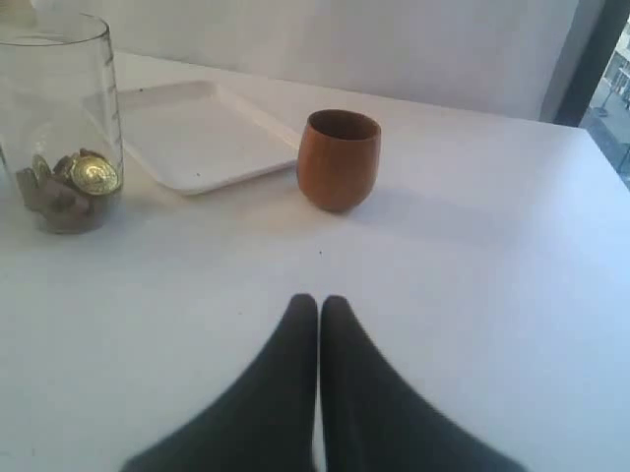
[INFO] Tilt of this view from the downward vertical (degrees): 53
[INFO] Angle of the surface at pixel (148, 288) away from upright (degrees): 90
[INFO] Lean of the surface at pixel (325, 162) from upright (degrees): 6
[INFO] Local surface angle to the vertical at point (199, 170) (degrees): 89
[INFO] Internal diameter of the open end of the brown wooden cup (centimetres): 6.0
